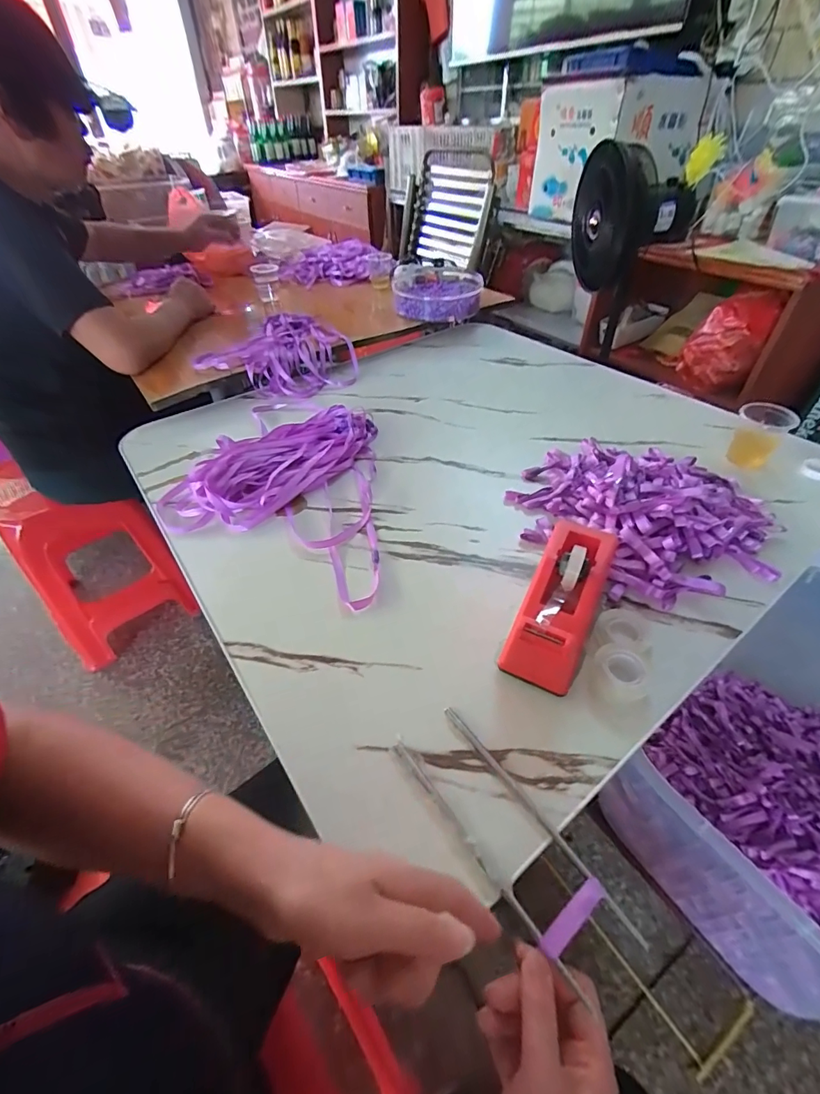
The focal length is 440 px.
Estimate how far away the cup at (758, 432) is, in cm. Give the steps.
Edge pixels: (769, 403), (749, 470)
Physical size: about 9.4 cm
Size in the image = sqrt((769 - 749)^2 + (470 - 403)^2) = 70 px
Depth = focal length * physical size / size in the image = 440 * 9.4 / 70 = 59.1 cm
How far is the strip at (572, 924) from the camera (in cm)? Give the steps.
Edge pixels: (599, 882), (545, 954)
Physical size: about 5.5 cm
Size in the image = sqrt((599 - 545)^2 + (954 - 882)^2) = 90 px
Depth = focal length * physical size / size in the image = 440 * 5.5 / 90 = 26.9 cm
